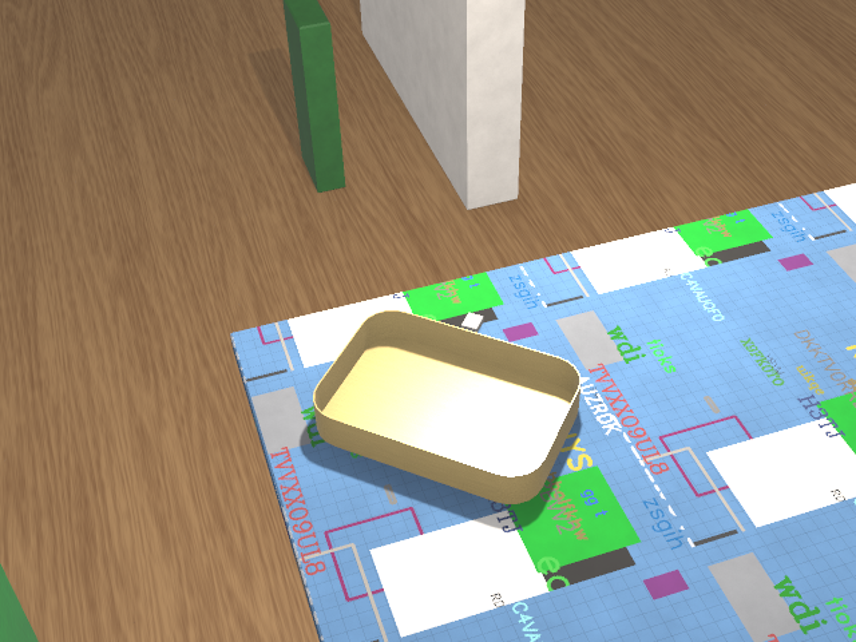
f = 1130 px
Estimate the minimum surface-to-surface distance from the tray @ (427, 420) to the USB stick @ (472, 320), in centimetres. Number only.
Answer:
2.3
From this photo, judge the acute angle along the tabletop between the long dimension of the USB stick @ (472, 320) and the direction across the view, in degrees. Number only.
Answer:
68
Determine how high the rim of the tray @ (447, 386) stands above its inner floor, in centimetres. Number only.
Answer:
3.9
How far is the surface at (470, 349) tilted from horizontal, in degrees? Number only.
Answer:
90
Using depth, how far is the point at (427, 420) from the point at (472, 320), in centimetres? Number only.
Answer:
14.7
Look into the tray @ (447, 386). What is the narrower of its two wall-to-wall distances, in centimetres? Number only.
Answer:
16.2
